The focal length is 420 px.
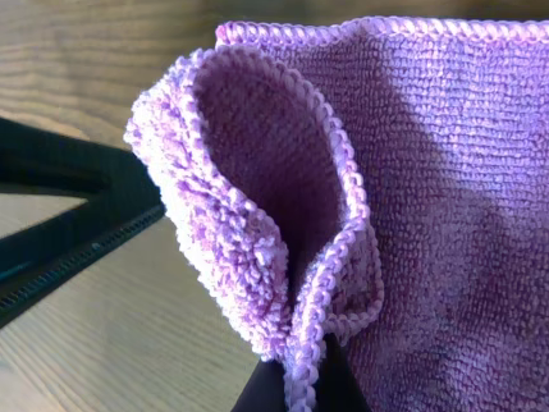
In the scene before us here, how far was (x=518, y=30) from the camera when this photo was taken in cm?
12.2

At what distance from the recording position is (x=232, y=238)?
3.52 inches

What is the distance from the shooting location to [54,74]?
318 millimetres

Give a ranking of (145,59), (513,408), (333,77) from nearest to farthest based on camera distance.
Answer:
(513,408) < (333,77) < (145,59)

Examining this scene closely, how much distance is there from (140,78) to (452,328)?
0.22m

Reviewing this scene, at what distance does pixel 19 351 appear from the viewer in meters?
0.33

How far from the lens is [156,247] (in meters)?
0.23

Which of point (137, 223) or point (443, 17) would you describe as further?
point (443, 17)

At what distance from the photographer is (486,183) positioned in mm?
124

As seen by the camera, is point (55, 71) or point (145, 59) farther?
point (55, 71)

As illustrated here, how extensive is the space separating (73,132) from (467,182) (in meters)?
0.27

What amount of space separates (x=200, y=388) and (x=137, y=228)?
12.3cm

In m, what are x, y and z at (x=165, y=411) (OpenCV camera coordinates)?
(-0.058, 0.111, 0.224)

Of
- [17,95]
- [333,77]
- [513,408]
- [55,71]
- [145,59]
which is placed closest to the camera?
[513,408]

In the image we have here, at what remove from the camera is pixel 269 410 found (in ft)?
0.21

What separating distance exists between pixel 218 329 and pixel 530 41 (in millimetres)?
173

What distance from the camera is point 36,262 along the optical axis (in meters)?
0.10

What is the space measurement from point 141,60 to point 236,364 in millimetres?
182

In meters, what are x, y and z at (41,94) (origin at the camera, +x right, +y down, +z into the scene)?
(-0.178, -0.086, 0.329)

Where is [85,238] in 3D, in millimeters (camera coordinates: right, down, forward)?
(-47, 8, 107)

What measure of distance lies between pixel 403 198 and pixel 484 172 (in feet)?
0.09

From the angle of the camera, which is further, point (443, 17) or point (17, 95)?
point (17, 95)

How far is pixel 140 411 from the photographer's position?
0.24 metres
